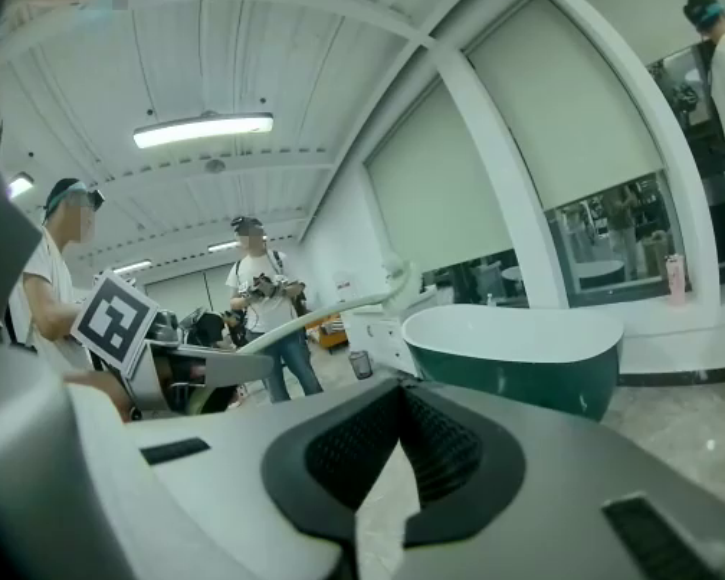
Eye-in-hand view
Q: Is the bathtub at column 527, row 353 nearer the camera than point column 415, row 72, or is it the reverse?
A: The bathtub at column 527, row 353
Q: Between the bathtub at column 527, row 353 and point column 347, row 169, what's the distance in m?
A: 2.91 m
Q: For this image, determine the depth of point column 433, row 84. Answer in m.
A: 1.34 m
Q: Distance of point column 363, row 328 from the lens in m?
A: 2.45 m
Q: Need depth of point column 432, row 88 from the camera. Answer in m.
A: 1.37 m
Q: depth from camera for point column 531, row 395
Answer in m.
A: 0.71 m
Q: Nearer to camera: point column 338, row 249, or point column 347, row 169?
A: Point column 347, row 169
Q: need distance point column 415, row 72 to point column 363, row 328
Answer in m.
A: 2.56 m
